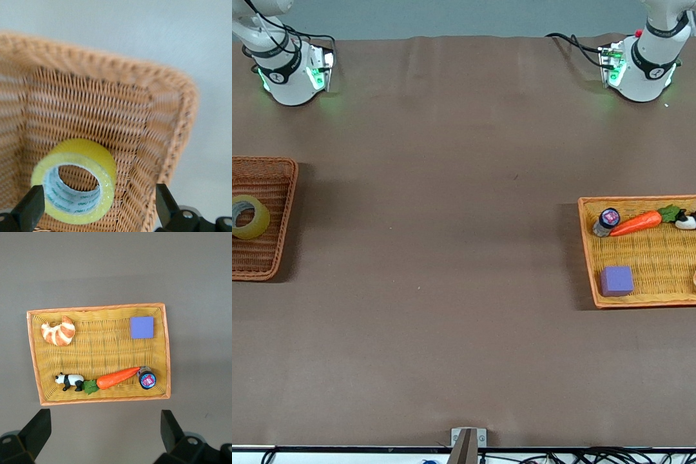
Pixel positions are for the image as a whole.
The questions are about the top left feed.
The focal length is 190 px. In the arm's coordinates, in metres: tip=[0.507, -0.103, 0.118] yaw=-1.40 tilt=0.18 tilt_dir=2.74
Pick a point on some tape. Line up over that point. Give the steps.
Tape: pixel (74, 182)
Where the gripper would land: (112, 138)
Offset right in the image: about -0.060 m
Offset up in the image: about -0.075 m
Image right, in the arm's axes = (cos(yaw), sin(yaw)) = (cos(-1.40), sin(-1.40)) = (0.170, -0.985)
Image up, in the arm's axes = (-sin(yaw), cos(yaw)) = (0.985, 0.170)
Move = offset right * image right + offset up * image up = -0.060 * (0.170, -0.985) + (-0.075) * (0.985, 0.170) = (-0.084, 0.046) m
Target = tip + move = (0.507, -0.103) + (-0.084, 0.046) = (0.423, -0.057) m
Distance to move = sqrt((-0.084)^2 + 0.046^2) = 0.096 m
Already lined up (within 0.02 m)? 0.096 >= 0.02, so no
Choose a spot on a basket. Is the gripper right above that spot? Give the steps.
Basket: pixel (101, 98)
Where the gripper would land: (112, 138)
Offset right in the image: about -0.013 m
Offset up in the image: about 0.059 m
Image right, in the arm's axes = (cos(yaw), sin(yaw)) = (cos(-1.40), sin(-1.40)) = (0.170, -0.985)
Image up, in the arm's axes = (-sin(yaw), cos(yaw)) = (0.985, 0.170)
Move = offset right * image right + offset up * image up = -0.013 * (0.170, -0.985) + 0.059 * (0.985, 0.170) = (0.056, 0.023) m
Target = tip + move = (0.507, -0.103) + (0.056, 0.023) = (0.563, -0.080) m
Distance to move = sqrt(0.056^2 + 0.023^2) = 0.061 m
Lined up (within 0.02 m)? 0.061 >= 0.02, so no
